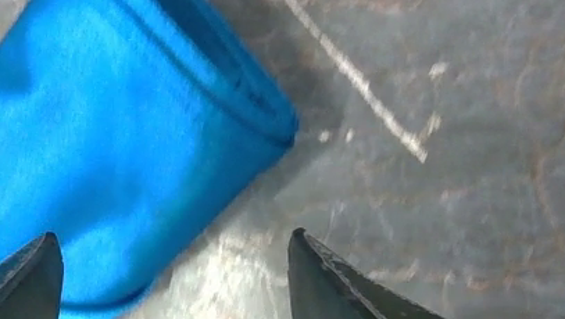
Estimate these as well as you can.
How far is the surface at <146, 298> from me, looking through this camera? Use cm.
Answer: approximately 20.0 cm
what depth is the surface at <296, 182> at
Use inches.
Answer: approximately 7.2 in
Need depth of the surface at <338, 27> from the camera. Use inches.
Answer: approximately 6.9 in
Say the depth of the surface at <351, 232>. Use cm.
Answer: approximately 17.8 cm
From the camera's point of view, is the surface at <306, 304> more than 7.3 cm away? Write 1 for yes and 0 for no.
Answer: 1
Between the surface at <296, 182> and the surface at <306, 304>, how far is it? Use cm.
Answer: approximately 5.8 cm
